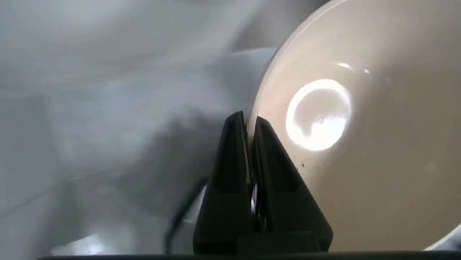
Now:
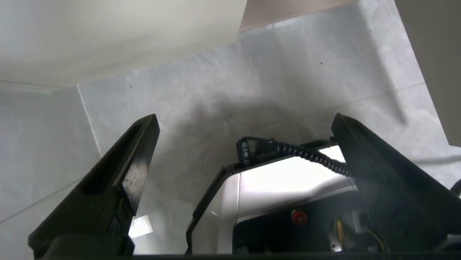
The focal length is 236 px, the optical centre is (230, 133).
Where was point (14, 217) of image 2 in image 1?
out of view
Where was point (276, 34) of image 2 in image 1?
[251, 59]
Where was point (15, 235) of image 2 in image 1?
out of view
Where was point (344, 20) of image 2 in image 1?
hidden
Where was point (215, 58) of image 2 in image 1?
[195, 76]
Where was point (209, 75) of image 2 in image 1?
[188, 91]
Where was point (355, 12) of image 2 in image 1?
hidden
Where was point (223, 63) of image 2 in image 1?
[202, 81]
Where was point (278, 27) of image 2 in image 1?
[252, 53]
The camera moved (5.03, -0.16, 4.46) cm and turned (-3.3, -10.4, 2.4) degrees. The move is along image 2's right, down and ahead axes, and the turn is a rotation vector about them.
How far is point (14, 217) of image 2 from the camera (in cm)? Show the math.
In image 1: out of view, so can't triangulate
Estimated depth ≈ 36.0 cm
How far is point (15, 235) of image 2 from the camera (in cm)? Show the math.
In image 1: out of view, so can't triangulate
Estimated depth ≈ 35.6 cm
